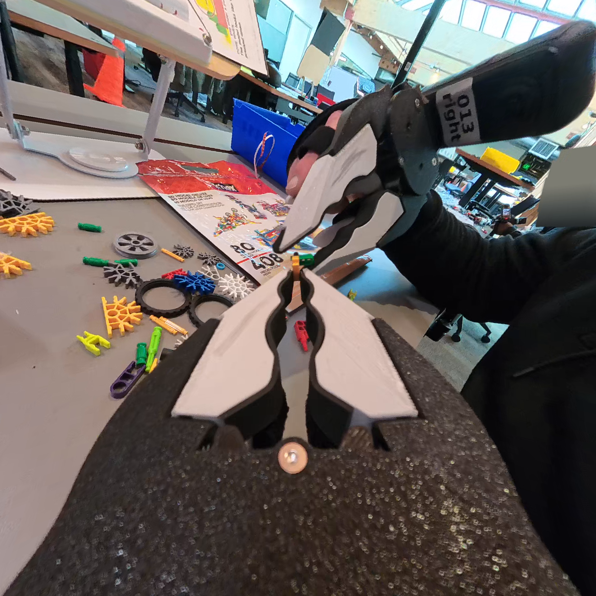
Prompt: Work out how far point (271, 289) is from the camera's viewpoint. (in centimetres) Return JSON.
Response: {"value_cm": 11.3}

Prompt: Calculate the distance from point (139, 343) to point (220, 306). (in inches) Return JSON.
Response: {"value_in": 3.1}

